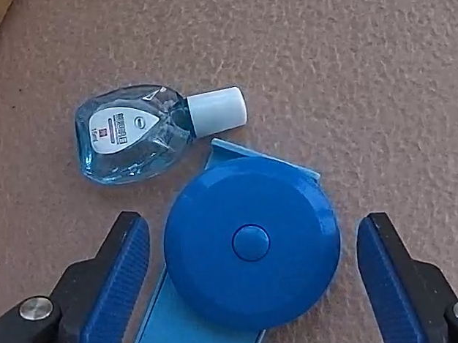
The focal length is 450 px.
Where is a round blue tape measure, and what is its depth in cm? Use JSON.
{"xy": [251, 232], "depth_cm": 12.1}
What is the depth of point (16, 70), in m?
0.17
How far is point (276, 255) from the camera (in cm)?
11.9
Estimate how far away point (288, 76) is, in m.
0.16
